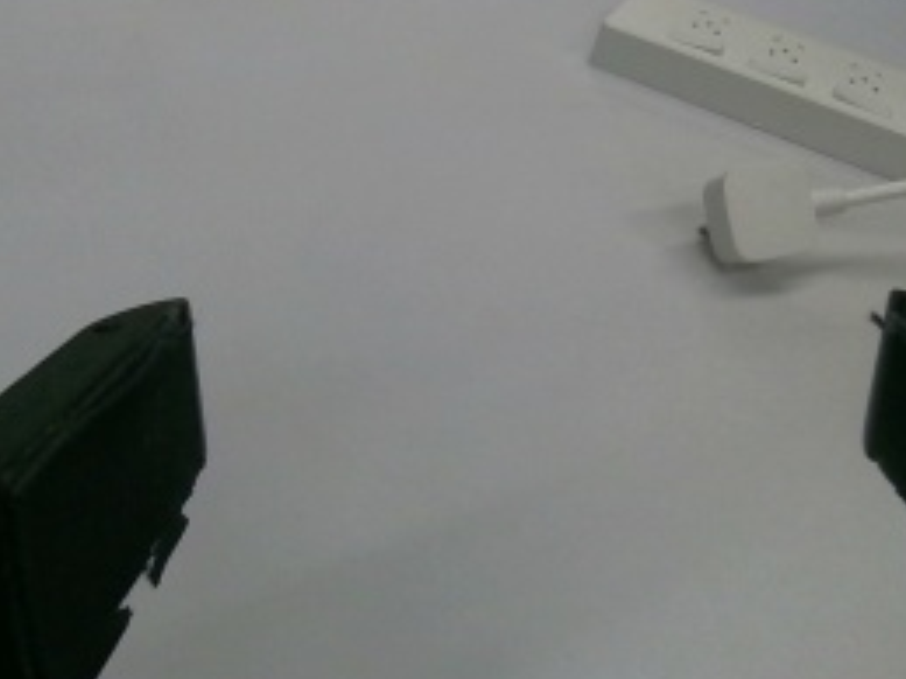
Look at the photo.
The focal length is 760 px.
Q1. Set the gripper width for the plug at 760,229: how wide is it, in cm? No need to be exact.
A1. 4 cm

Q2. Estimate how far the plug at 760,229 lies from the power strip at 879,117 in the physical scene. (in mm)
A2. 146 mm

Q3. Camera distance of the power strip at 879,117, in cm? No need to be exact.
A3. 37 cm

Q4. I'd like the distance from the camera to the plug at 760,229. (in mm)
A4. 280 mm

